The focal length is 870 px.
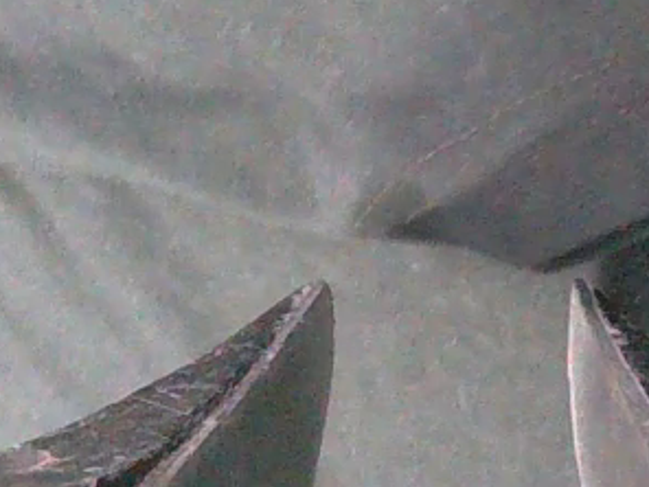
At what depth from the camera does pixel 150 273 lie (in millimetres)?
229

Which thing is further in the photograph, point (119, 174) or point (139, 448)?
point (119, 174)

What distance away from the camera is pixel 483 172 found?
15.2 cm

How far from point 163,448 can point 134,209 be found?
0.141 m

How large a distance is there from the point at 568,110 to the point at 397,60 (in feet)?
0.112

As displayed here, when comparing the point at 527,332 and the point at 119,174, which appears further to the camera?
the point at 119,174

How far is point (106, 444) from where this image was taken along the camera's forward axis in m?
0.088

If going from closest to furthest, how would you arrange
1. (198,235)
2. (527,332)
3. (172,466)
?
(172,466) < (527,332) < (198,235)

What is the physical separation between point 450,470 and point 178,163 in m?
0.093

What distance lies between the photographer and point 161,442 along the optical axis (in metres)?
0.088

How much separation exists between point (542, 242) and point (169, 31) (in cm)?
9.0

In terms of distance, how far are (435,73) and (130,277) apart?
0.114 meters

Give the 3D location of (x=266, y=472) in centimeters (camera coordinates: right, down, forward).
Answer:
(-0.7, 2.8, 11.0)

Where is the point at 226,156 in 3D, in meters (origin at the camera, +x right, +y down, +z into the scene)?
(-0.021, -0.019, 0.193)

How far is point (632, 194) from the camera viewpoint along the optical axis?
13.6 cm

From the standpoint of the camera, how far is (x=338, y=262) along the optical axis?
188 millimetres

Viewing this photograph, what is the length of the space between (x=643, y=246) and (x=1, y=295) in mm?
200

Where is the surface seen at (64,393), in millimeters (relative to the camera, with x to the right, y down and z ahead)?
(-77, 45, 281)

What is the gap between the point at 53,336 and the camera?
26.9 cm

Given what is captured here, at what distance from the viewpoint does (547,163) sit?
0.144 metres

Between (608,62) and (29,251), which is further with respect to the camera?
(29,251)

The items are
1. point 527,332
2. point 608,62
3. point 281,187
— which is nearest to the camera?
point 608,62

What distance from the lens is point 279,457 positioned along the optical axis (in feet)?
0.382
